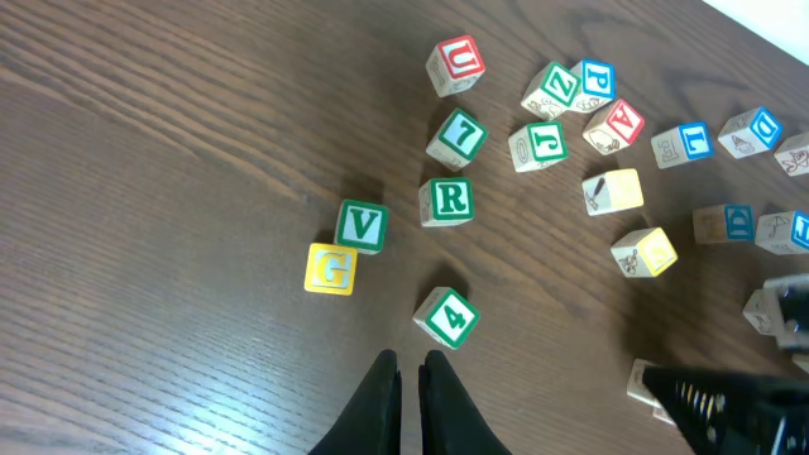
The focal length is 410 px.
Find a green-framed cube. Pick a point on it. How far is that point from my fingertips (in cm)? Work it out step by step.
Where the fingertips would meet: pixel (402, 373), depth ≈ 9.5 cm
Green-framed cube: pixel (360, 229), depth ≈ 26.7 cm
Forward = object depth - fingertip depth = 26.7 - 9.5 = 17.2 cm
Right of the fingertips ≈ -2.9 cm
Down from the fingertips ≈ -3.3 cm
Distance = √(forward² + right² + down²) = √(17.2² + (-2.9)² + (-3.3)²) = 17.8 cm
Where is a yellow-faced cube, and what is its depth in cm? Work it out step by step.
Position in the image: (333, 259)
Opposite edges: (327, 293), (334, 245)
Apparent size = √((334 - 327)² + (293 - 245)²) = 49 px
Real size ≈ 3.0 cm
Distance from the camera = focal length · real size / apparent size = 410 · 3.0 / 49 = 25.1 cm
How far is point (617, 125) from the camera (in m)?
0.329
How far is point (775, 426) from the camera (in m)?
0.198
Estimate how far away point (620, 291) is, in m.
0.344
